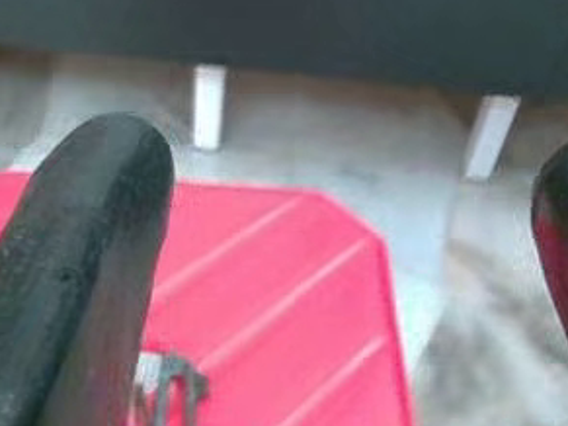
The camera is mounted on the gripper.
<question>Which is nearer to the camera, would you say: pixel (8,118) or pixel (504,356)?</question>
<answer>The closer one is pixel (504,356).</answer>
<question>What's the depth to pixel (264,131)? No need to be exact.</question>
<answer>Around 120 cm.</answer>
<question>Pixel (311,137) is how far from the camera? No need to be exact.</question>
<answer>Looks like 120 cm.</answer>
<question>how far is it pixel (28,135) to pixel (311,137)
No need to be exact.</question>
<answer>About 41 cm apart.</answer>
